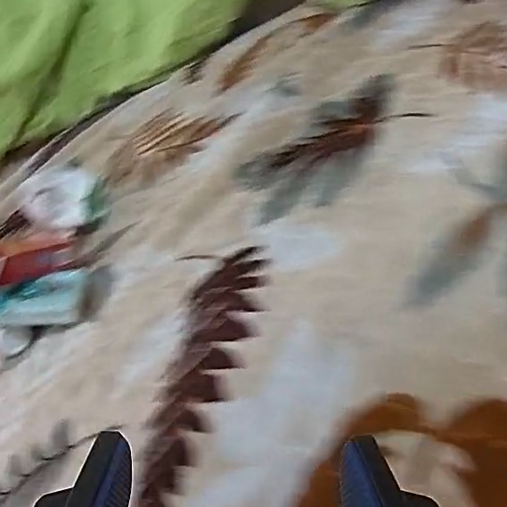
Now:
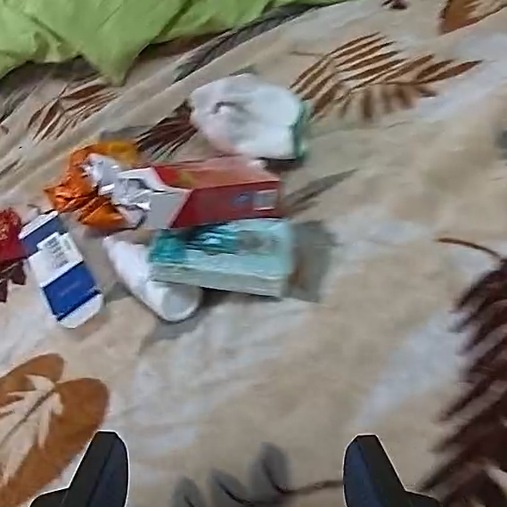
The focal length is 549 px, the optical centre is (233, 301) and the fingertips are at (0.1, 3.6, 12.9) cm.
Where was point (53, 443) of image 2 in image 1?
out of view
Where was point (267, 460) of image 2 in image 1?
[60, 429]
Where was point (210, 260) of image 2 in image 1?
[23, 304]
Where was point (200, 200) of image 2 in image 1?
[11, 265]
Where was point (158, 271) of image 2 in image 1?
out of view
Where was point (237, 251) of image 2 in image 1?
[40, 295]
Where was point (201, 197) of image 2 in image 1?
[12, 262]
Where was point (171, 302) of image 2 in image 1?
[8, 341]
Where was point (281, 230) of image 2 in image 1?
[75, 276]
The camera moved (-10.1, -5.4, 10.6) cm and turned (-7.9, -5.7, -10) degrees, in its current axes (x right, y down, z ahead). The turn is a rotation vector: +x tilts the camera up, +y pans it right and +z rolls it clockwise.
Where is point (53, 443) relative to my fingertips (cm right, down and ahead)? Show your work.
In image 1: out of view, so can't triangulate
Estimated depth: about 29.8 cm
Right of the camera: about -10.4 cm
Down from the camera: about 8.2 cm
From the fingertips = (right, down, depth) - fingertips = (-10.4, 8.2, 29.8) - (0.1, 3.6, 12.9) = (-10.5, 4.6, 16.9) cm
Would the fingertips close on that exact spot? no
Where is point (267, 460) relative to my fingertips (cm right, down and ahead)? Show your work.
In image 1: (60, 429)
Lens distortion: too large to triangulate
Estimated depth: about 24.1 cm
Right of the camera: about 1.5 cm
Down from the camera: about 7.2 cm
From the fingertips = (right, down, depth) - fingertips = (1.5, 7.2, 24.1) - (0.1, 3.6, 12.9) = (1.4, 3.6, 11.2) cm
Would the fingertips close on that exact spot? no
